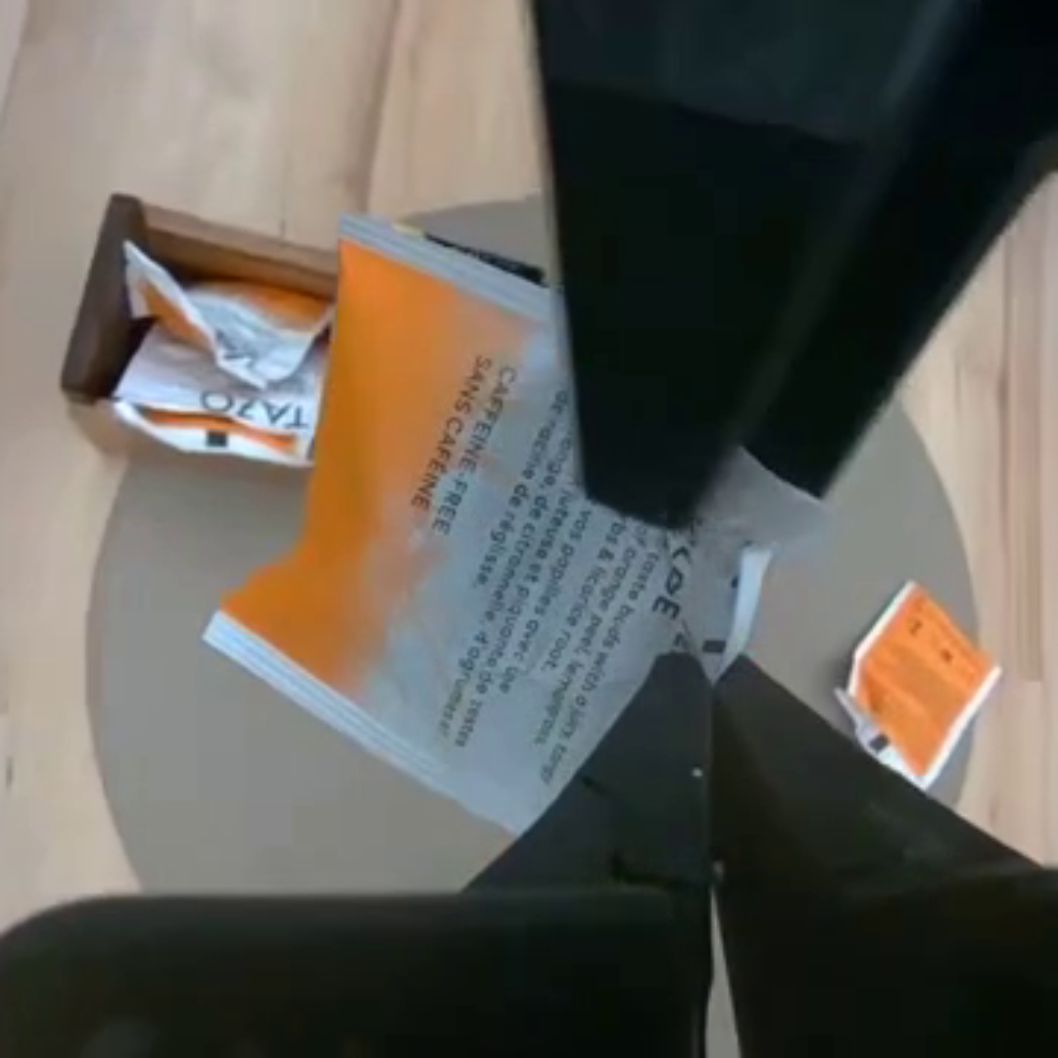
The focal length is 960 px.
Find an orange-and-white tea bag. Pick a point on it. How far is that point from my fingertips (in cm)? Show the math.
Where the fingertips would meet: at (704, 698), depth ≈ 10.9 cm
Orange-and-white tea bag: at (456, 559), depth ≈ 11.5 cm
Ahead = object depth - fingertip depth = 11.5 - 10.9 = 0.6 cm
Right of the fingertips ≈ -2.9 cm
Down from the fingertips ≈ -1.6 cm
Distance = √(ahead² + right² + down²) = √(0.6² + (-2.9)² + (-1.6)²) = 3.4 cm
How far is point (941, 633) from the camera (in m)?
0.44
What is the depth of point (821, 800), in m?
0.07
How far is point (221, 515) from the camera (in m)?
0.36
